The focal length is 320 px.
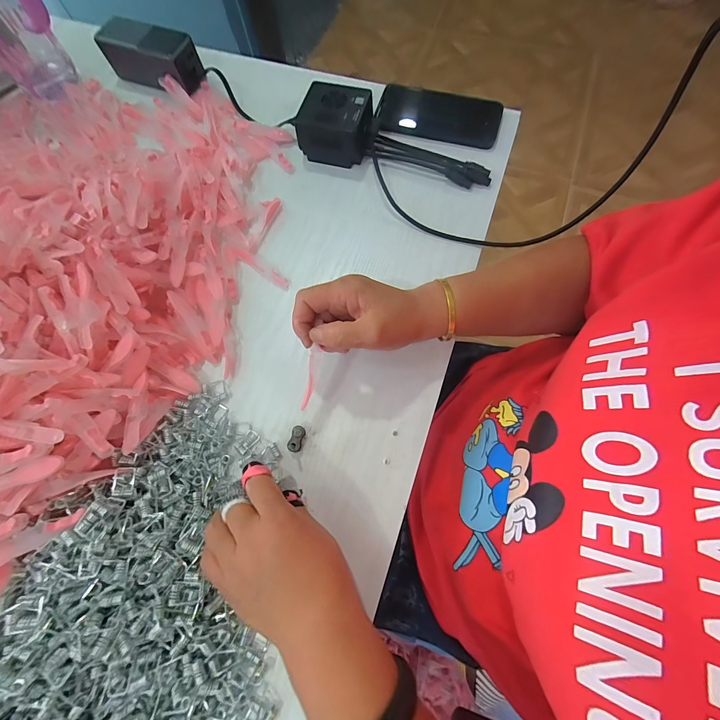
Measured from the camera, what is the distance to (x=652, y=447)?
0.18m

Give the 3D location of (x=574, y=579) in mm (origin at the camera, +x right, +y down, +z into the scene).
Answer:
(122, 125, 183)

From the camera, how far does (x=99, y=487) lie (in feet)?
0.85

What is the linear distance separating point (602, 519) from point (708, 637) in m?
0.06

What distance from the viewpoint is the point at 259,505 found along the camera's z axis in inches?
9.07

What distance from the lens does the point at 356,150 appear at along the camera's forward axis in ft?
1.27

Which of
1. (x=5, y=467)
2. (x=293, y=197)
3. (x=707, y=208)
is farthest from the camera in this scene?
(x=293, y=197)

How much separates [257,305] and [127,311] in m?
0.12

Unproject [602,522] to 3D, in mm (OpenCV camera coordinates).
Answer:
(140, 94, 186)

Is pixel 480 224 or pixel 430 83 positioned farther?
pixel 430 83

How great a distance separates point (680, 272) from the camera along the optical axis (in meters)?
0.19

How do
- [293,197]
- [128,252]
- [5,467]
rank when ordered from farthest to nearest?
[293,197]
[128,252]
[5,467]

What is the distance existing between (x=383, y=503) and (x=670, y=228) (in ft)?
0.98

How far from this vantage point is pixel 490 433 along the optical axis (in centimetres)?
30.9

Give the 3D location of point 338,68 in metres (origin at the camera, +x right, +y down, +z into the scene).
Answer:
(-0.113, -1.522, 1.678)

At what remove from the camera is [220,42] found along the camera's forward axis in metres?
1.25

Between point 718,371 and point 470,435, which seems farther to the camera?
point 470,435

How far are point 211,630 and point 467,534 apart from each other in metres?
0.22

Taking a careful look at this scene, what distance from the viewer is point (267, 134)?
41.5 centimetres

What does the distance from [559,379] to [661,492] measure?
89 mm

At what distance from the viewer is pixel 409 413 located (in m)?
0.31

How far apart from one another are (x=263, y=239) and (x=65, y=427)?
0.837 feet
